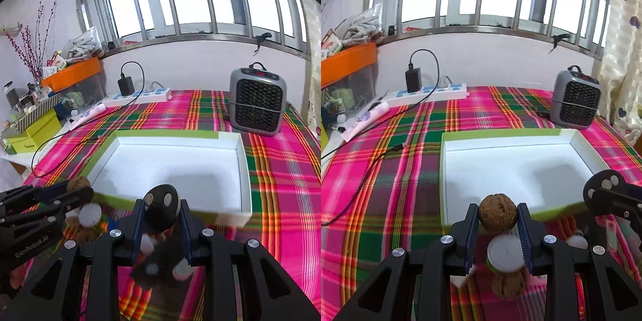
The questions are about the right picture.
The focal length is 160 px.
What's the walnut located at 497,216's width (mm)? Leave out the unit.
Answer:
27
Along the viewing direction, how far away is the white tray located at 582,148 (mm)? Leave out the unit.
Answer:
267
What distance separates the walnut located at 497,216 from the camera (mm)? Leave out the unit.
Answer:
105
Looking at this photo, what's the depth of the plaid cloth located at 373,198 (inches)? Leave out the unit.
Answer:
6.8
